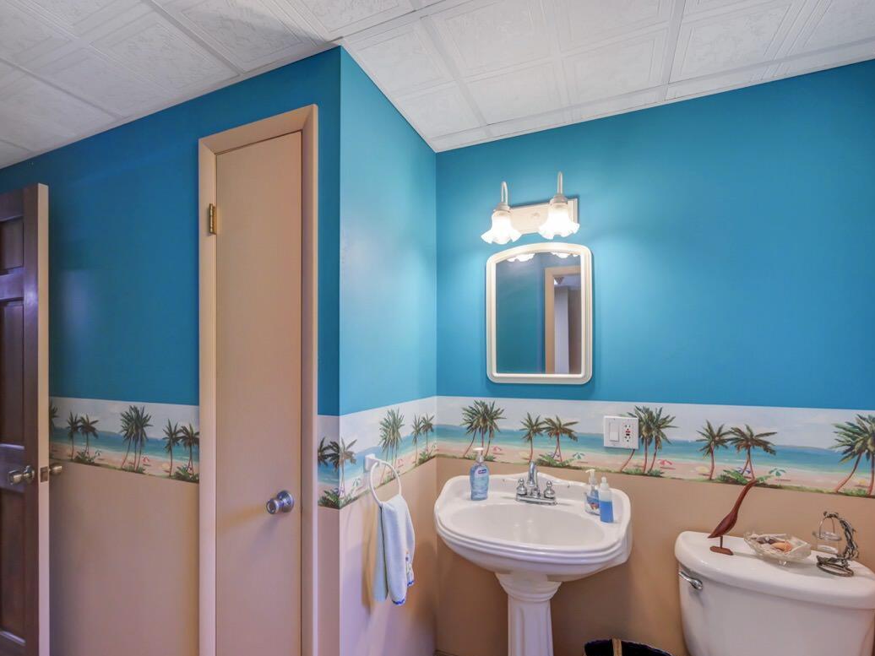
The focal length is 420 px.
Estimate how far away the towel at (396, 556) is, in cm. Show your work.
Opposite edges: (400, 494), (393, 603)
Real size ≈ 35.0 cm
Size in the image = √((400 - 393)² + (603 - 494)²) = 109 px
Distance = focal length × real size / size in the image = 420 × 35.0 / 109 = 134.9 cm
